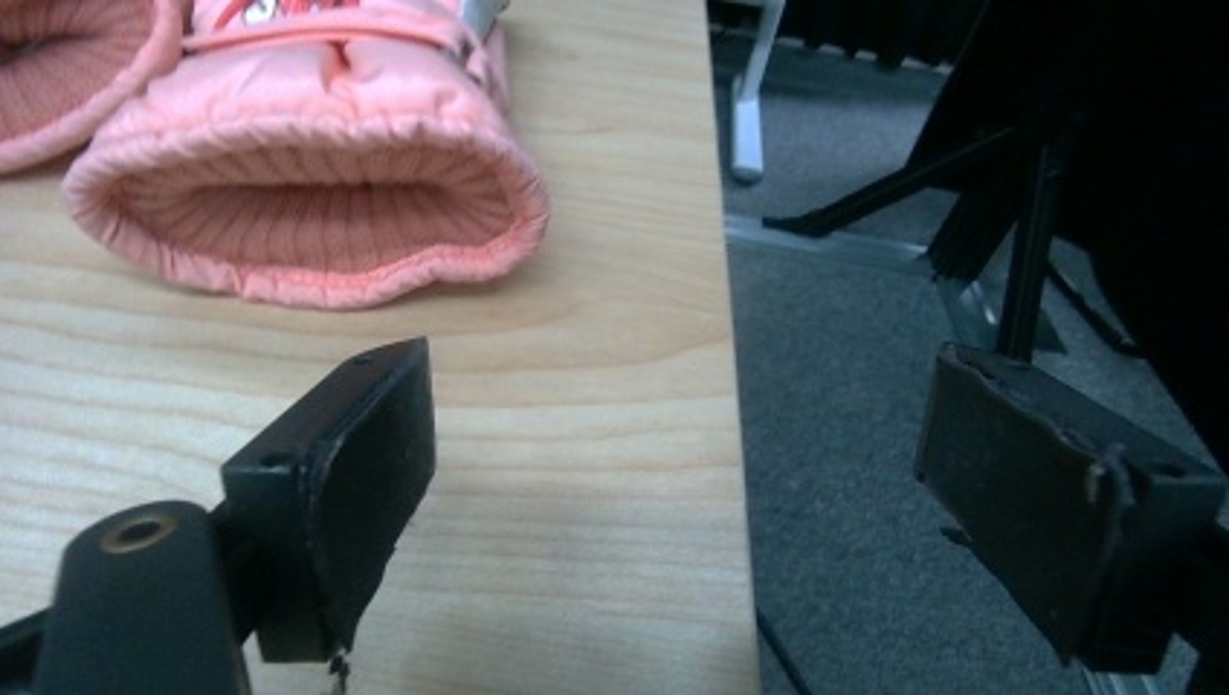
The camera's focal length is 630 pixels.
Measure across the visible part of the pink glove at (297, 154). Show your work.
Actual span ≈ 8.8 cm
Edges: (79, 154), (526, 154)
Span in pixels = 526 − 79 = 447 px
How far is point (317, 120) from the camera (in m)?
0.12
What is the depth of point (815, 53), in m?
1.97
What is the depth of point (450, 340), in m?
0.16
